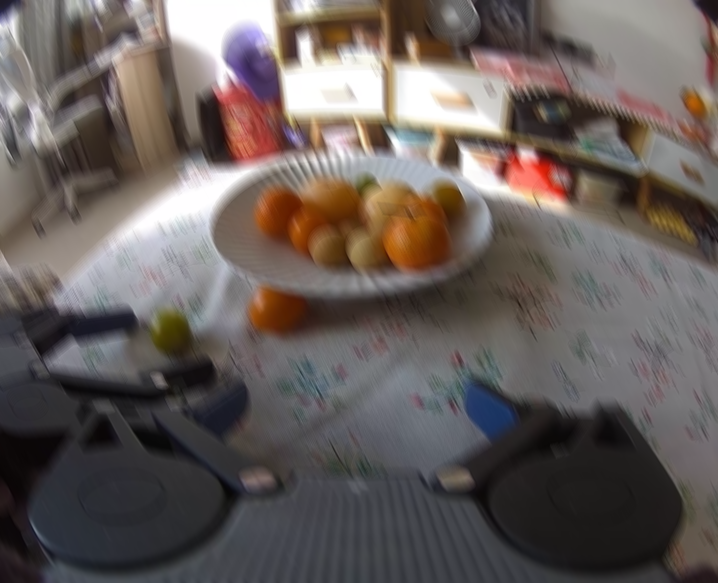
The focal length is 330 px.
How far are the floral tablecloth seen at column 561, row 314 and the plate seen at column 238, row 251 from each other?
approximately 22.5 centimetres
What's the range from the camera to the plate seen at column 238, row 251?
approximately 21.2 centimetres
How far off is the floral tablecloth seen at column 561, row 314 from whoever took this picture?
approximately 20.1 centimetres
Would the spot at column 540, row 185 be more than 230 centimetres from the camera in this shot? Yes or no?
no
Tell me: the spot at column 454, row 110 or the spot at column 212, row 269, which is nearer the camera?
the spot at column 212, row 269
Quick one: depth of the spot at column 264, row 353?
approximately 19.4 centimetres
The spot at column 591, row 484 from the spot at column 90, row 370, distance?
approximately 26.8 centimetres
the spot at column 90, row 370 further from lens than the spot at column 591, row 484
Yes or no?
yes
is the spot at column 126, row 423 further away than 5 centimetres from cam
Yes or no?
yes
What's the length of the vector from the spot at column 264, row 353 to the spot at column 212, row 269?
approximately 9.8 centimetres
